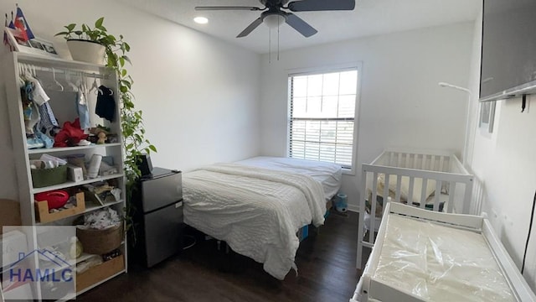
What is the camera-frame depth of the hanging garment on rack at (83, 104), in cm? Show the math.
Edge pixels: (80, 84), (86, 130)
Physical size across the line of sight ≈ 37.0 cm
Size in the image = √((86 - 80)² + (130 - 84)²) = 46 px
Focal length ≈ 240 px
Depth = focal length · physical size / size in the image = 240 · 37.0 / 46 = 193.0 cm
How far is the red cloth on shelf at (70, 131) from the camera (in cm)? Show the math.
Edge pixels: (54, 135), (87, 135)
Physical size across the line of sight ≈ 24.6 cm
Size in the image = 87 - 54 = 33 px
Depth = focal length · physical size / size in the image = 240 · 24.6 / 33 = 178.9 cm
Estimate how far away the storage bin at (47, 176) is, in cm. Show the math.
Edge pixels: (31, 178), (67, 174)
Physical size across the line of sight ≈ 25.4 cm
Size in the image = √((67 - 31)² + (178 - 174)²) = 36 px
Depth = focal length · physical size / size in the image = 240 · 25.4 / 36 = 169.3 cm
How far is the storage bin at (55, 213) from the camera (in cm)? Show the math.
Edge pixels: (36, 212), (85, 203)
Physical size across the line of sight ≈ 35.7 cm
Size in the image = √((85 - 36)² + (212 - 203)²) = 50 px
Depth = focal length · physical size / size in the image = 240 · 35.7 / 50 = 171.4 cm
